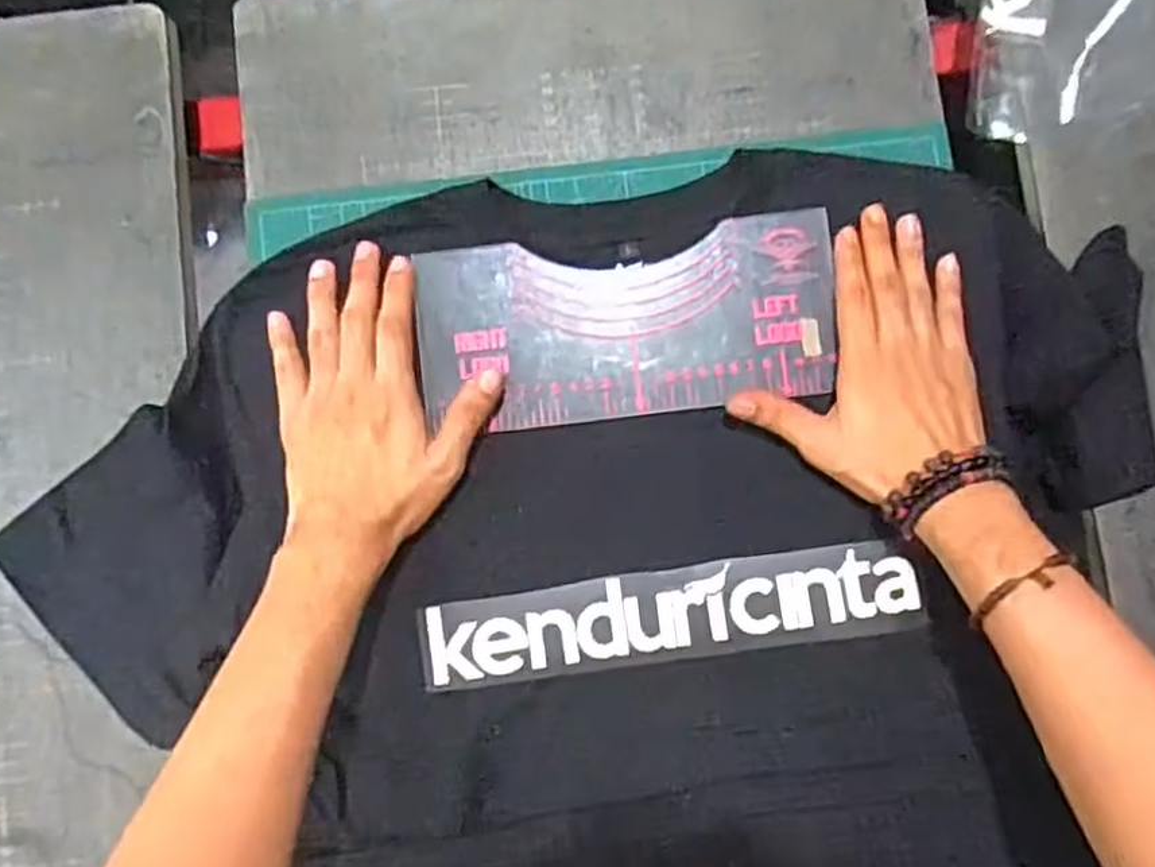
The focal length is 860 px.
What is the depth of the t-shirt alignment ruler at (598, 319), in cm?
52.5
